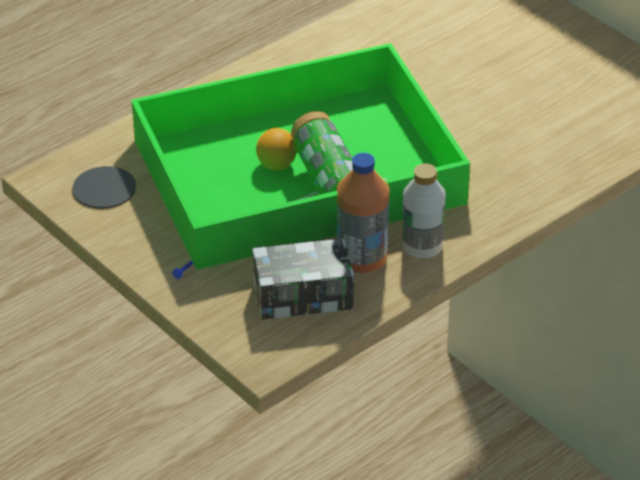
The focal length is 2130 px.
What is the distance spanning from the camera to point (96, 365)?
161.08 inches

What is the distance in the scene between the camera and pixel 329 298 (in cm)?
281.1

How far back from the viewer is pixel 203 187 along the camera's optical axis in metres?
3.019

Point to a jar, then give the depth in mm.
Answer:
(321, 151), 2951 mm

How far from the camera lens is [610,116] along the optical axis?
314.3 cm

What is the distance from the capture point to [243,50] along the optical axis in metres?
4.855

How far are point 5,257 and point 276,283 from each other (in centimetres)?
165.2

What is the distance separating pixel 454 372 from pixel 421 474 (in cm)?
27.2

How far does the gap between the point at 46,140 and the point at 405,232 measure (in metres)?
1.865

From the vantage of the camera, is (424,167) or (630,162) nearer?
(424,167)

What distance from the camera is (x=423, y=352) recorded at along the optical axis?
4.116 m

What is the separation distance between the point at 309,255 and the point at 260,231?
100mm

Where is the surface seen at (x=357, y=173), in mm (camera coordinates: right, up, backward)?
(49, 87, -2803)

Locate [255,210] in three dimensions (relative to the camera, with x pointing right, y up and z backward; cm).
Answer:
(-8.7, 4.0, -287.0)

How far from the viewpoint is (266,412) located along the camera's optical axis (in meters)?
3.996

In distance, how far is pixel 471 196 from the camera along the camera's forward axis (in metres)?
3.007

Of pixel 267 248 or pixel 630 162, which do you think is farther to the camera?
pixel 630 162

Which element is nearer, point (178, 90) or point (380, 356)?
point (178, 90)
